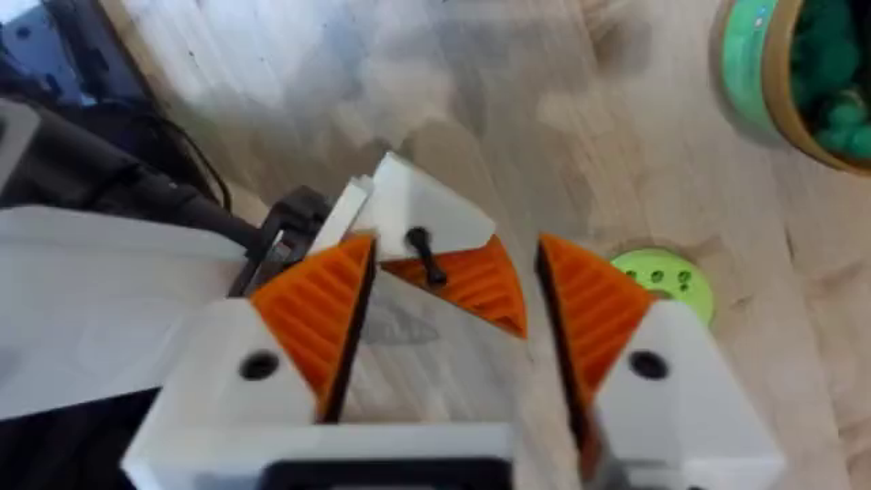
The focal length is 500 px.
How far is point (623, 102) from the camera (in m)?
0.34
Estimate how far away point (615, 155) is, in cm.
35.0
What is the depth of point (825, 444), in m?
0.43
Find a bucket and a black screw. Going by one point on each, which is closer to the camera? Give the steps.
Bucket: pixel (765, 95), depth ~ 26.0 cm
Black screw: pixel (425, 256), depth ~ 20.2 cm
Compare the depths: 20.2 < 26.0
Closer: black screw
